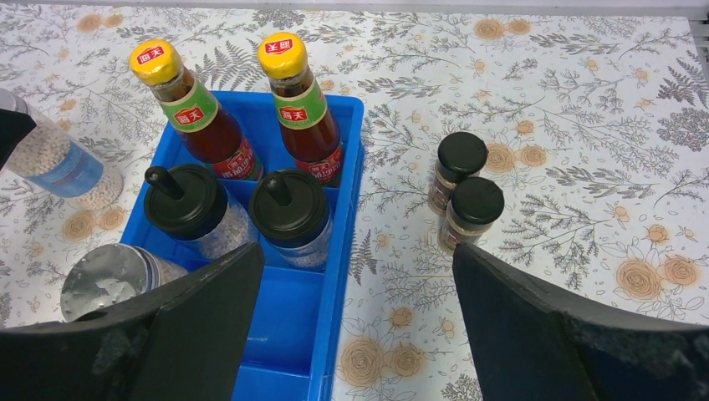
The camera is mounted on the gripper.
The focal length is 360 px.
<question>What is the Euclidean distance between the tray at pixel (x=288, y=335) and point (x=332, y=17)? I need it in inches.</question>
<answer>17.3</answer>
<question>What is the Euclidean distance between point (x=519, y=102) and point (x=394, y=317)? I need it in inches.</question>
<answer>11.7</answer>
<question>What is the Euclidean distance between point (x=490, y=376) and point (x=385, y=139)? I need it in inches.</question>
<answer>13.9</answer>
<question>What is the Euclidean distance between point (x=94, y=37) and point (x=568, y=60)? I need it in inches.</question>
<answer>27.1</answer>
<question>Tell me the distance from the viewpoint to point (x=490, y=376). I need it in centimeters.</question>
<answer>10.7</answer>
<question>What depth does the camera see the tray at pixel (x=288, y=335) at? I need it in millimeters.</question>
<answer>352</answer>
